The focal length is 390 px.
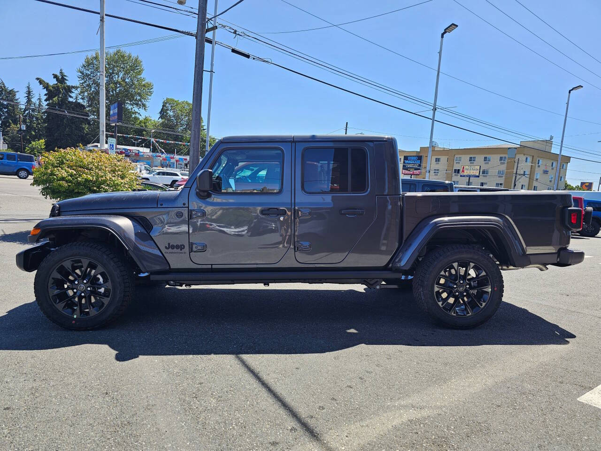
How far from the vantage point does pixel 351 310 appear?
16.1 feet

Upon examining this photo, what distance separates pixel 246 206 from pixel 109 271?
1.51 m

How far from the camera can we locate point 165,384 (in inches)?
118

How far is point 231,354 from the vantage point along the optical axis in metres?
3.54

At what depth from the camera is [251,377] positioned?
313 cm

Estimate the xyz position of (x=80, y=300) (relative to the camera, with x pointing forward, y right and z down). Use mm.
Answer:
(3982, -2236, 764)

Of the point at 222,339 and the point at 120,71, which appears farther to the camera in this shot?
the point at 120,71

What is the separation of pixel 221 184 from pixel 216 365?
1.78m

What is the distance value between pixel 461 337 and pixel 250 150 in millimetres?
2958

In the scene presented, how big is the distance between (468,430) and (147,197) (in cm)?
350

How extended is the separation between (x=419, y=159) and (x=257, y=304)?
146 feet

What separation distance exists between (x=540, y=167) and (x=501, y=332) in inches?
3311

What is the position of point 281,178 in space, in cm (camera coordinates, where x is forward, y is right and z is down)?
(413, -20, -49)

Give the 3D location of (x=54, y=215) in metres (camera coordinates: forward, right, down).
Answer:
(4.15, -2.60, -0.11)

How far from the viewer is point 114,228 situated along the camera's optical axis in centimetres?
386

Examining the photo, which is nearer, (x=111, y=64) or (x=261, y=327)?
(x=261, y=327)

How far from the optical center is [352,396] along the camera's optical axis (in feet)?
9.48

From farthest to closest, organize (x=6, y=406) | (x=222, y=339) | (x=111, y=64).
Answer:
(x=111, y=64), (x=222, y=339), (x=6, y=406)

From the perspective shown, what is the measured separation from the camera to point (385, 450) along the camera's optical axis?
2.30 meters

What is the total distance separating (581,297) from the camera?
5957mm

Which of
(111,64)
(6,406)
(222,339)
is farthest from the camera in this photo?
(111,64)

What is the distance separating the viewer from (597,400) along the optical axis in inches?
115

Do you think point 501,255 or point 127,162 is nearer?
point 501,255
